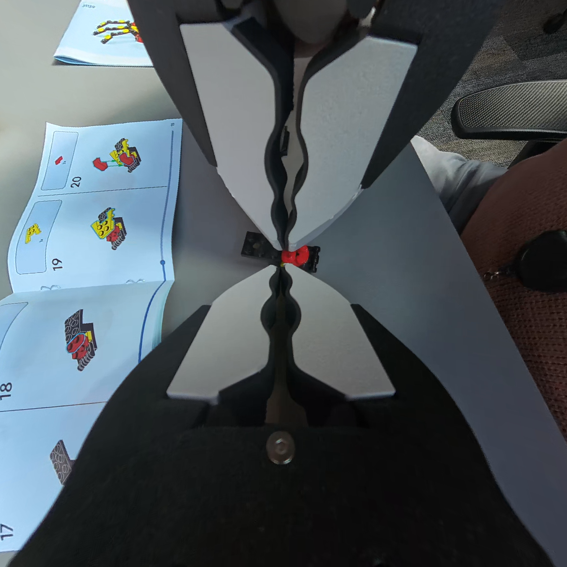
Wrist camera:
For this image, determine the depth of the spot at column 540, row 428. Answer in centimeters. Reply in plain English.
Seen from the camera, the spot at column 540, row 428 lies at a depth of 12.4 cm.
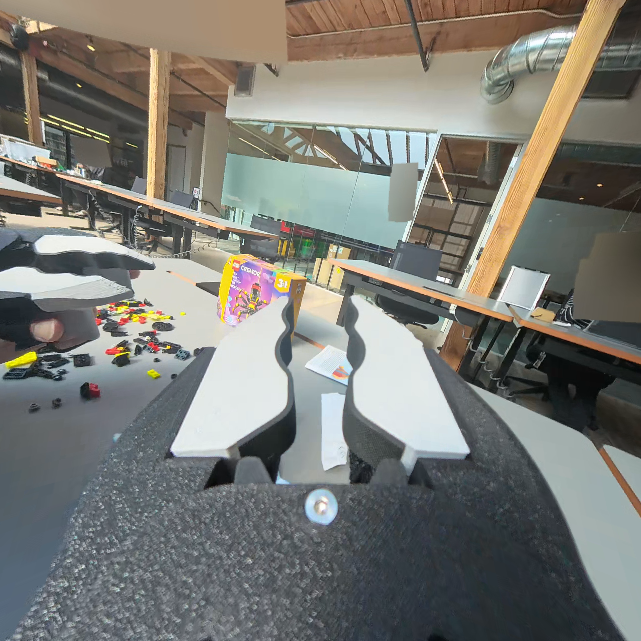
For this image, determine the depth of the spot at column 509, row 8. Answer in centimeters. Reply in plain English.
Seen from the camera, the spot at column 509, row 8 lies at a depth of 276.5 cm.
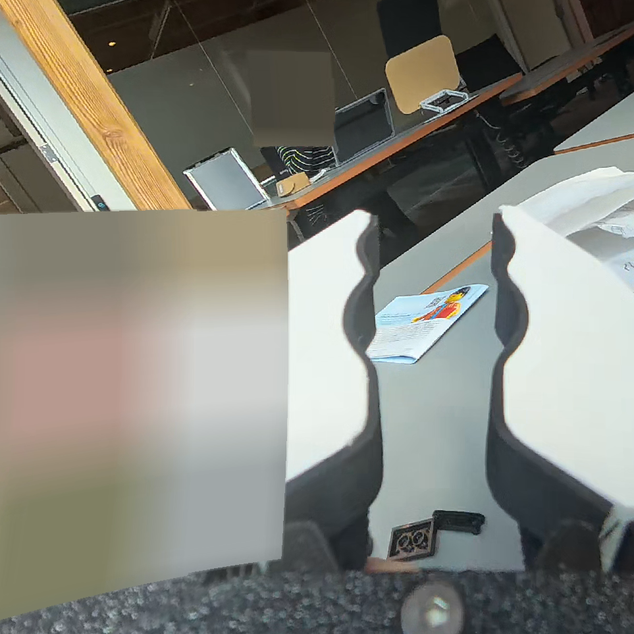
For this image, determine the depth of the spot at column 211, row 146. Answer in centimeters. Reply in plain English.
Seen from the camera, the spot at column 211, row 146 lies at a depth of 389.2 cm.
